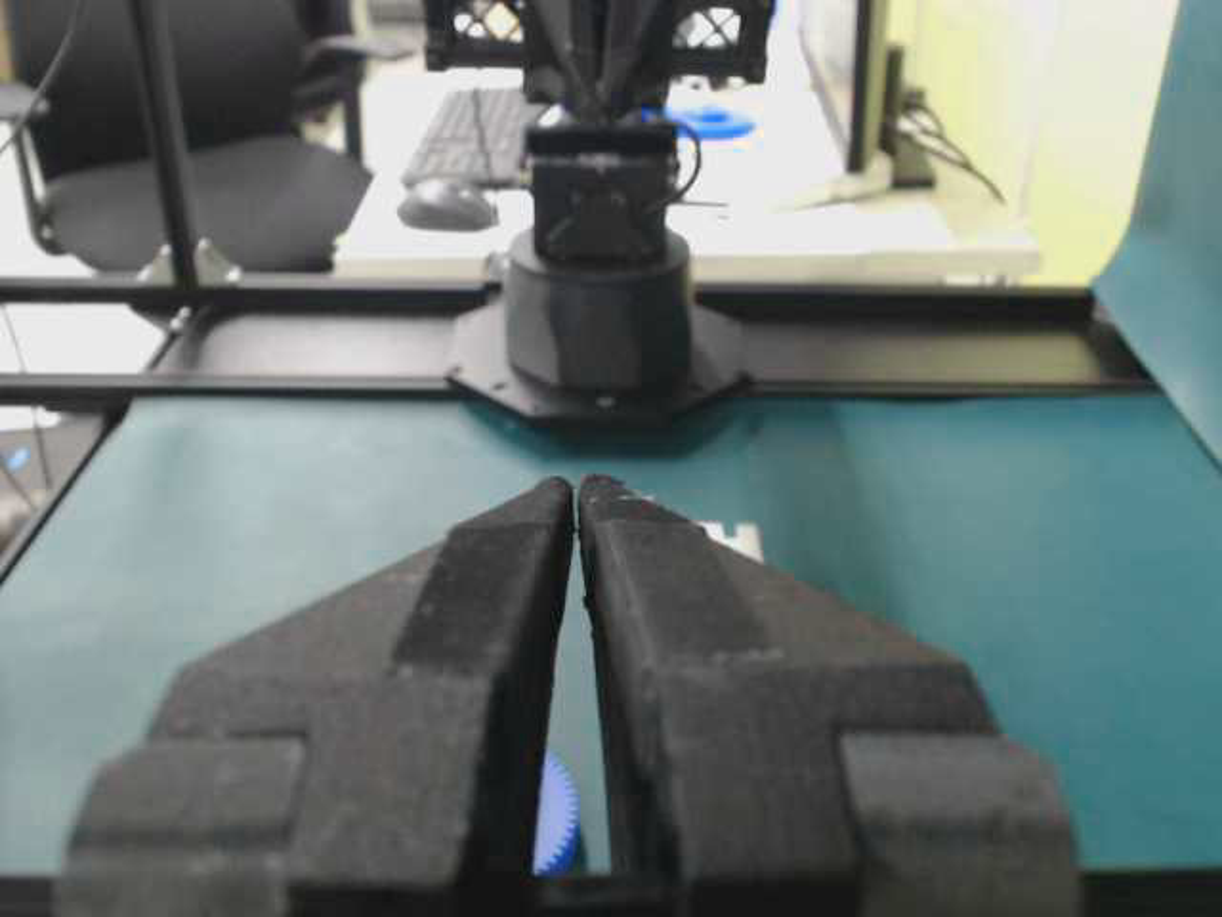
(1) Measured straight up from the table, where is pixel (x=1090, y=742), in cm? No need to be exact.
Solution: 0
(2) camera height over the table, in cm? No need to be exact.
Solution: 38
